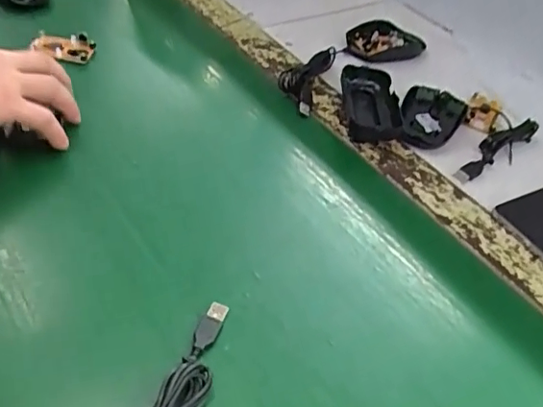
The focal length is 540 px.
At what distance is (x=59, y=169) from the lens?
46.9 centimetres

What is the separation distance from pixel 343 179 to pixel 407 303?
18.4cm

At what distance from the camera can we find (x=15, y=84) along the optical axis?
43.0 centimetres

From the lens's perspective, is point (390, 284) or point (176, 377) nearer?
point (176, 377)

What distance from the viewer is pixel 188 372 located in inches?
13.02

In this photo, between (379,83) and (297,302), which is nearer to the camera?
(297,302)

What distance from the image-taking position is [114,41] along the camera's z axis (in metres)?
0.59

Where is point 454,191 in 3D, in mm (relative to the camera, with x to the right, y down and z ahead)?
(165, -11, 501)

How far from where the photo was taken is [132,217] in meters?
0.50

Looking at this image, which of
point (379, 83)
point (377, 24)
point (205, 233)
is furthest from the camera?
point (377, 24)

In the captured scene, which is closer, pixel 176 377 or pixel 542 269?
pixel 176 377

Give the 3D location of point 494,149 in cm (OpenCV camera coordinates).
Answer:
(22.0, -5.4, 54.8)

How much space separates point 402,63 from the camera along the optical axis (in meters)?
0.67

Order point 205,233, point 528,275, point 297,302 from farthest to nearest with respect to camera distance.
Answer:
point 205,233
point 528,275
point 297,302

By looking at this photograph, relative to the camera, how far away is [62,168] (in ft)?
1.54

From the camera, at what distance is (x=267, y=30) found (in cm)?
65.7

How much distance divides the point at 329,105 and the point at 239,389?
32.8cm

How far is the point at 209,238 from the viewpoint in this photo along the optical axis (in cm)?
54.2

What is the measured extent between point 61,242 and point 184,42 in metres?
0.31

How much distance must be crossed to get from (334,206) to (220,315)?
0.503 feet

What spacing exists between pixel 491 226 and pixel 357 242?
12.4 cm

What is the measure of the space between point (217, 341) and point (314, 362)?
6.7 centimetres

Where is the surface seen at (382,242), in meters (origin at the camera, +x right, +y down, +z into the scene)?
(0.089, 0.032, 0.444)
